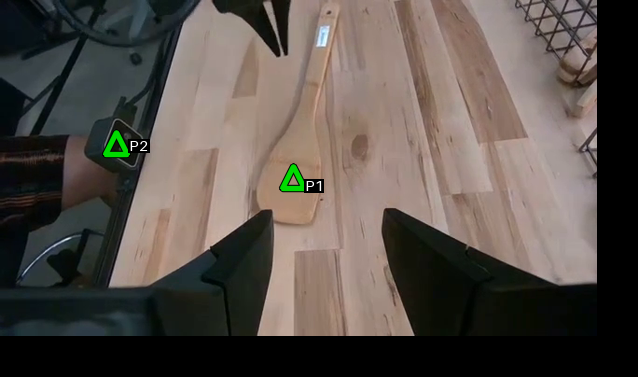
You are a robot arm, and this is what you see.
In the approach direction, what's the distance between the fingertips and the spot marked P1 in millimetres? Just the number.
184
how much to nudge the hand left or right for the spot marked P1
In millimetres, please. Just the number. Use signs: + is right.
-21
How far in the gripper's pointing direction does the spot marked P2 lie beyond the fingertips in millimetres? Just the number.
209
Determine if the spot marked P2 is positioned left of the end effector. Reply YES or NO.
YES
